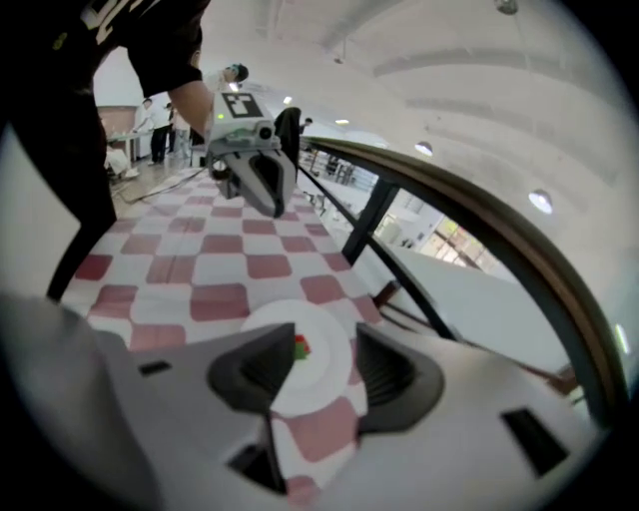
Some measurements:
Would you say point column 247, row 299 lies more than 13 centimeters from where the camera is?
Answer: Yes.
How far is the plate located at column 325, row 385 from me, looking through this camera? Reply in plain English.
Answer: The distance between the lens and the plate located at column 325, row 385 is 16.5 centimeters.
What depth would a depth sensor at the camera report for point column 355, row 281? Reply in plain English.
Answer: From where the picture was taken, point column 355, row 281 is about 36.0 centimeters away.
Estimate how far from the lens point column 195, row 194 is. Reply in plain English.
Answer: The estimated depth of point column 195, row 194 from the camera is 41.6 centimeters.
How far is point column 292, row 245 from where the picture was taken? Reply in plain English.
Answer: Looking through the camera, point column 292, row 245 is about 38.4 centimeters away.
how far is it the plate located at column 325, row 385 to point column 292, row 245
Reply in plain English.
Answer: The distance of the plate located at column 325, row 385 from point column 292, row 245 is about 30.9 centimeters.
how about point column 428, row 300, is it farther than 10 centimeters from the camera
Answer: Yes.
